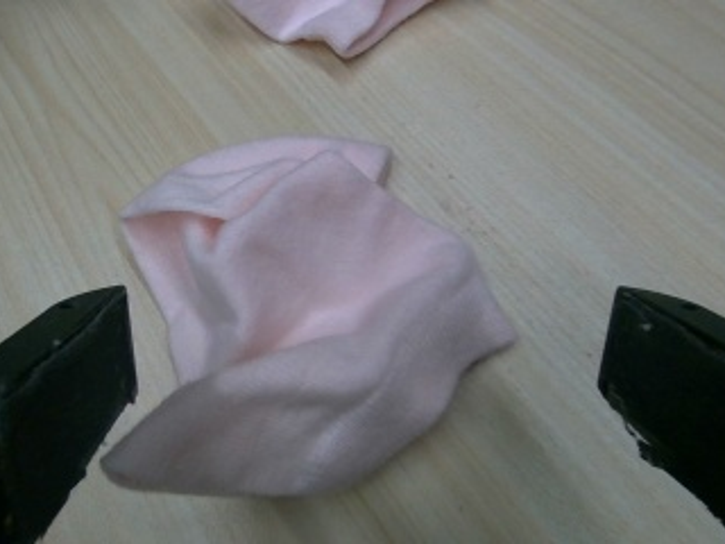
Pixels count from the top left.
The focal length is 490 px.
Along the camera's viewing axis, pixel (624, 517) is 11.7 centimetres out.
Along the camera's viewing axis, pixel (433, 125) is 15.4 centimetres out.
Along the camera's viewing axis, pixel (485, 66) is 16.1 centimetres out.
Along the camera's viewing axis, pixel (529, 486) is 12.0 centimetres out.
